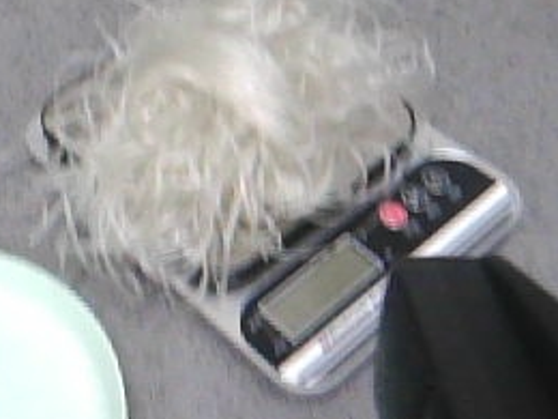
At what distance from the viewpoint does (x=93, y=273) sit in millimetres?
487

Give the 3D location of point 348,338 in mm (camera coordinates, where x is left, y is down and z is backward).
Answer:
(-28, 51, -442)

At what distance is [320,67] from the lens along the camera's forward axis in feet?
1.43

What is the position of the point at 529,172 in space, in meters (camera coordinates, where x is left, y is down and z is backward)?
(-0.119, -0.018, -0.521)

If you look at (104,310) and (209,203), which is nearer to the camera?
(209,203)

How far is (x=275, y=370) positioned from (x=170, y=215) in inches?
2.91

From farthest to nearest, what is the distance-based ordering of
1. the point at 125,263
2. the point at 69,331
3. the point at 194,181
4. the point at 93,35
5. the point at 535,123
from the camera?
the point at 93,35
the point at 535,123
the point at 125,263
the point at 69,331
the point at 194,181

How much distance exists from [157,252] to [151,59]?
8.0 centimetres

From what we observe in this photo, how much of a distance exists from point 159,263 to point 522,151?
198 millimetres

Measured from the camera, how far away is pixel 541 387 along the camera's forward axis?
0.314 ft

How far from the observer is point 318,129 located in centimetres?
43.2

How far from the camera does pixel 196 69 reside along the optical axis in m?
0.42

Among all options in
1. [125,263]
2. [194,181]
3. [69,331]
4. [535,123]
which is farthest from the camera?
[535,123]

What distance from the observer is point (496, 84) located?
55.8cm

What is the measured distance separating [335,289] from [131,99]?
11.7 cm

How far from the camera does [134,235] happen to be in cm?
43.0

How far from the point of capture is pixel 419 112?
547 millimetres

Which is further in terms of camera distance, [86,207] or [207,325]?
[207,325]

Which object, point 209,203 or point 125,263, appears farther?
point 125,263

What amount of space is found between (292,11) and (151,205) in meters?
0.10

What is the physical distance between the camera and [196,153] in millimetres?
419

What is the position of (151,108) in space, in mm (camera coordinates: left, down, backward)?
(52, -41, -425)
